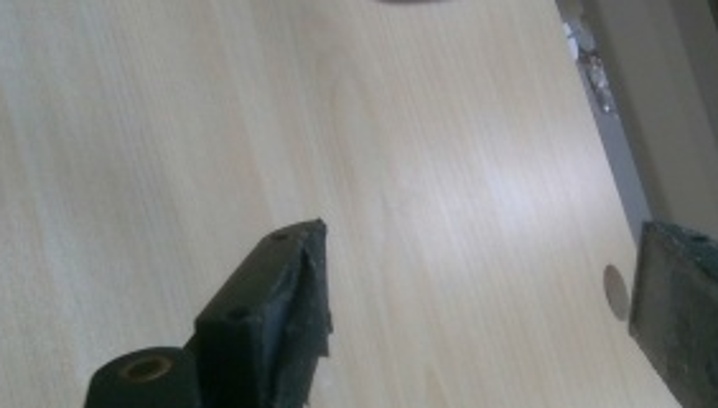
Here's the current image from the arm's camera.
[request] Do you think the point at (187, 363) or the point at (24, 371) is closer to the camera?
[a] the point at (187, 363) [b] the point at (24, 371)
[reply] [a]
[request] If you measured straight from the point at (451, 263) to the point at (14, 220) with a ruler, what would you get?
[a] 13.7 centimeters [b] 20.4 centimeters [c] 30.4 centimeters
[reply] [b]
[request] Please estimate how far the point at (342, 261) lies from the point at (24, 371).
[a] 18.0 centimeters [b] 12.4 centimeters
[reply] [b]
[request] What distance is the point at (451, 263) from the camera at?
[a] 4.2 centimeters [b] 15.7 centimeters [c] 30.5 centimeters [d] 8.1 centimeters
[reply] [c]
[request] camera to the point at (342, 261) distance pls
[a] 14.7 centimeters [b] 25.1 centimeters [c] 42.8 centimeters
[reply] [b]
